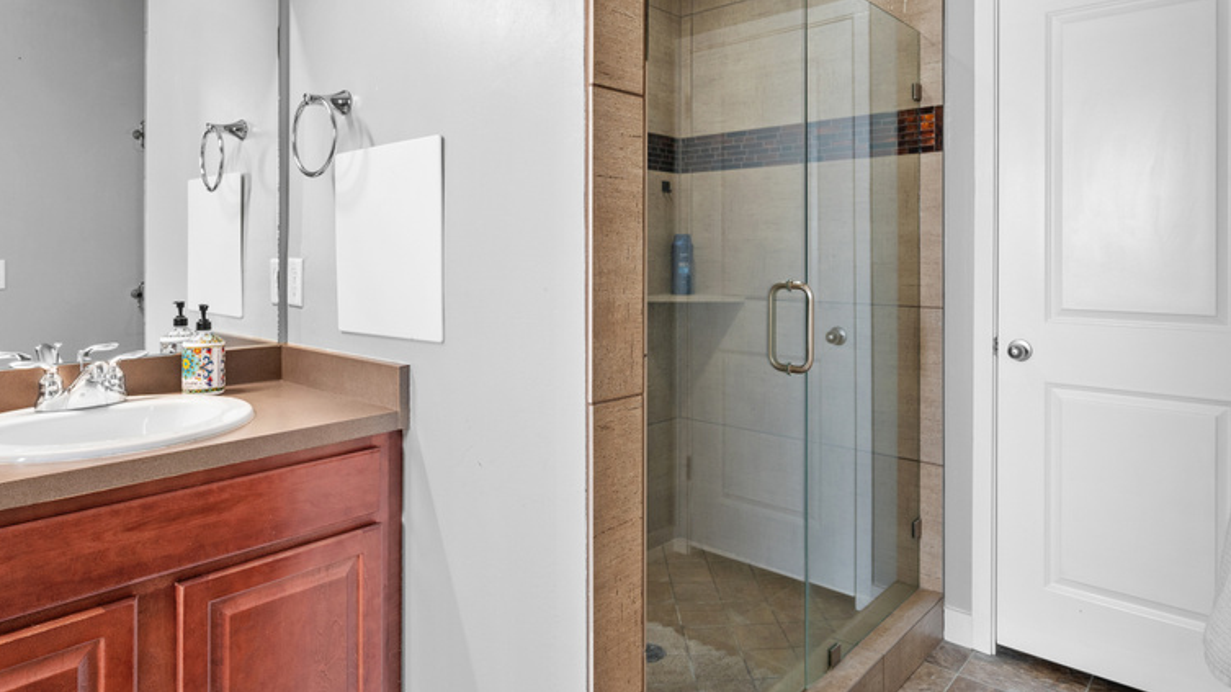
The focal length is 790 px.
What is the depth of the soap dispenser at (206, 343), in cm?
178.3
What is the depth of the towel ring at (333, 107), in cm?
185.6
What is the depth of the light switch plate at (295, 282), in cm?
197.6
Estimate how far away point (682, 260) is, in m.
1.625
